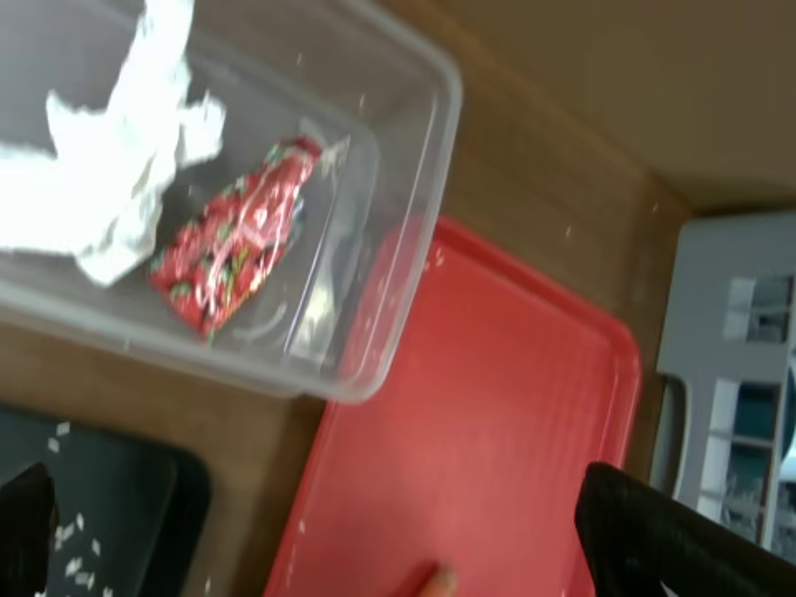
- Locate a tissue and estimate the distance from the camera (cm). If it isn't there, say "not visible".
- (x=105, y=166), 25.0 centimeters
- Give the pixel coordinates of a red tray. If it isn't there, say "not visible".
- (x=486, y=448)
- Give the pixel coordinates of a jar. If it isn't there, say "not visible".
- not visible
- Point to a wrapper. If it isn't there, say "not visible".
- (x=237, y=249)
